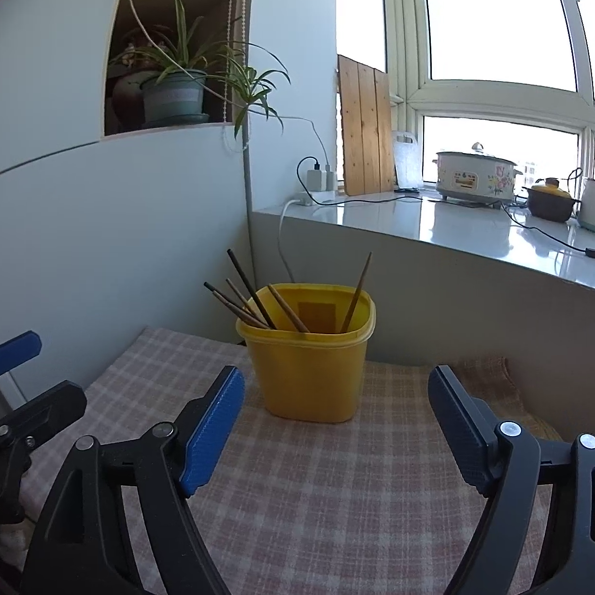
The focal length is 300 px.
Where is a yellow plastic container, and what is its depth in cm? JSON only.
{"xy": [309, 375], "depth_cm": 29.6}
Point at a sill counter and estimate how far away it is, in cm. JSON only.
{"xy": [439, 231], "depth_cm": 46.1}
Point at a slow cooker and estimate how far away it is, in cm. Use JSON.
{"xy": [475, 175], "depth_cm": 71.1}
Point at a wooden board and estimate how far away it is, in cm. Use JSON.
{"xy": [367, 134], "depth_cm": 82.6}
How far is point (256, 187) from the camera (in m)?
0.615
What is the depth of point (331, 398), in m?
0.313
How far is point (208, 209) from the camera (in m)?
0.553
